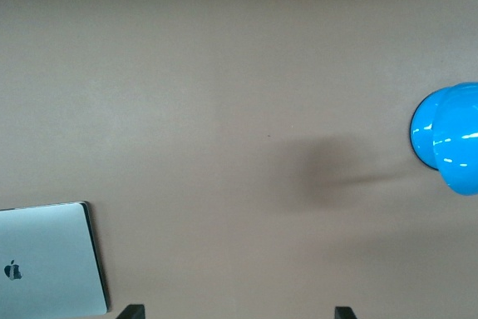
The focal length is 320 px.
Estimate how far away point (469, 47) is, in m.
0.528
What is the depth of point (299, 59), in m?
0.529
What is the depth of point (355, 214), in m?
0.571
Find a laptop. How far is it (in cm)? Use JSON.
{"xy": [48, 267], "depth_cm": 57.1}
